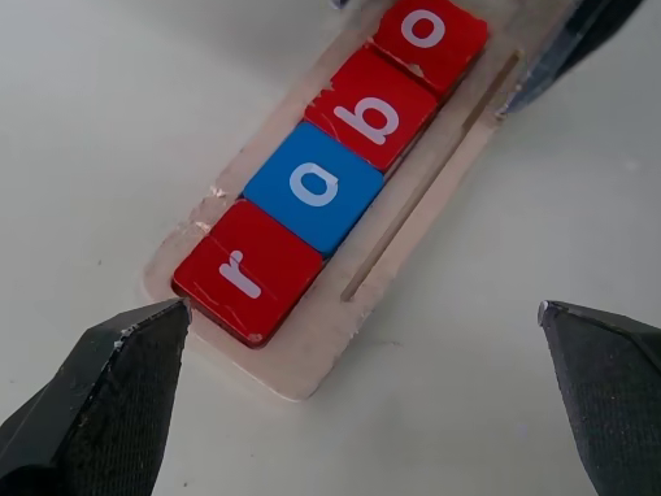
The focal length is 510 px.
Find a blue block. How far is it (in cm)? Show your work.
Position in the image: (314, 185)
Edges: (272, 155), (358, 218)
Span in the image = √((358 - 272)² + (218 - 155)²) = 107 px
Real span ≈ 3.1 cm
Depth = focal length × real span / span in the image = 510 × 3.1 / 107 = 14.8 cm
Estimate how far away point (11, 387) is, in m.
0.136
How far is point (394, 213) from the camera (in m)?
0.152
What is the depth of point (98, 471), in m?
0.064
